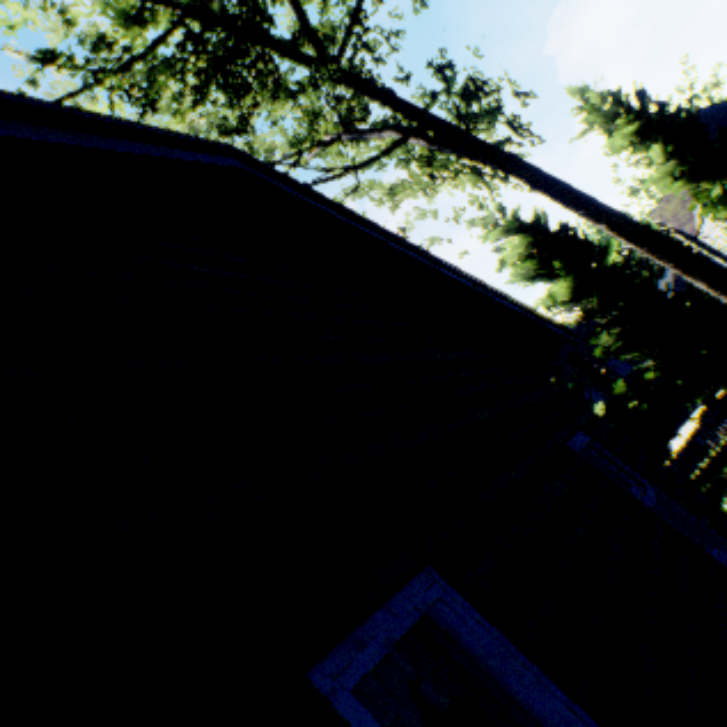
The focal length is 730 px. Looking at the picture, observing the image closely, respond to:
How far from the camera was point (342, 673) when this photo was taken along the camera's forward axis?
2.09 m

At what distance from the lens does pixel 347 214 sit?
662 cm

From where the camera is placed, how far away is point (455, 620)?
9.20 feet

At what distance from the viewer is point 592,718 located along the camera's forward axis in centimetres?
279

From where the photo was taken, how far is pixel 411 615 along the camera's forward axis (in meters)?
2.57

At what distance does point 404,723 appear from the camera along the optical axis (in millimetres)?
10378

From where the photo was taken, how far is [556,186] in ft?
55.7

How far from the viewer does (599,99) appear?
30018 mm
